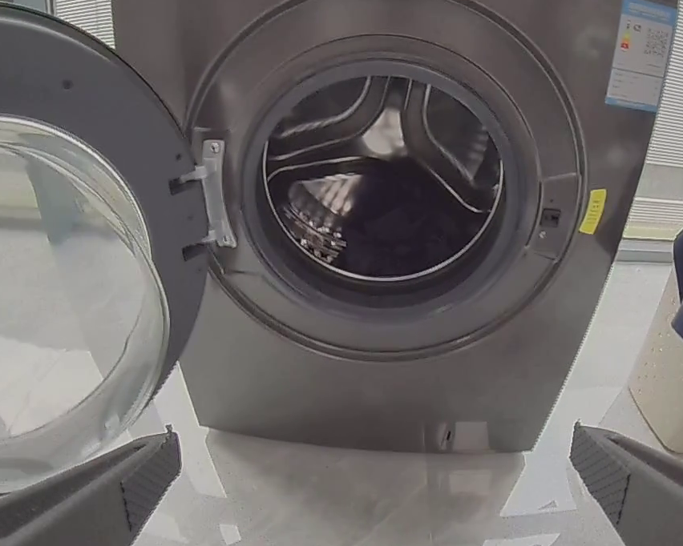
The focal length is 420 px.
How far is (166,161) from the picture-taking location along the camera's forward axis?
377mm

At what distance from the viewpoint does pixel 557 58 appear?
0.334 meters

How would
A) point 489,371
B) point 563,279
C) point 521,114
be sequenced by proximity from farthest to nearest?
point 489,371 > point 563,279 > point 521,114

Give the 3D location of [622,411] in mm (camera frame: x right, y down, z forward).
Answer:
(572, 301, 740)

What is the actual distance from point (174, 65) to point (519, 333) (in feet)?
1.708

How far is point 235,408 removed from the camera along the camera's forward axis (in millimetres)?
672

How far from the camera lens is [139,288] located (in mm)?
330

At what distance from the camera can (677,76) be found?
3.177 feet

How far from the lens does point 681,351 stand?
60.9 centimetres

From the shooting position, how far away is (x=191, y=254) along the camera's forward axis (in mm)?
443

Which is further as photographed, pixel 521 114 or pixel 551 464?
pixel 551 464

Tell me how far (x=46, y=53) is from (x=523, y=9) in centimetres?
40.8

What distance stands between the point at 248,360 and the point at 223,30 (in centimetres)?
43.5

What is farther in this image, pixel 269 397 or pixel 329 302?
pixel 269 397

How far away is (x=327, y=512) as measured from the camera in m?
0.614

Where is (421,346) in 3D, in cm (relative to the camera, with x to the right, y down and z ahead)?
(10.6, 9.9, 55.3)

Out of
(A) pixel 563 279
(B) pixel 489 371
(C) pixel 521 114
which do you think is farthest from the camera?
(B) pixel 489 371

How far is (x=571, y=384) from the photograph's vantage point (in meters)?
0.817

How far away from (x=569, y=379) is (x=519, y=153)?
0.639 metres

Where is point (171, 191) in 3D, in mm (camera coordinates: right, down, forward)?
(-172, -80, 401)

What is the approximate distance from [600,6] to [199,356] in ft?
2.187

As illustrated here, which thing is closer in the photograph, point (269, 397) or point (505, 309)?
point (505, 309)

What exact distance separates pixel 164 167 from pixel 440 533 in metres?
0.626
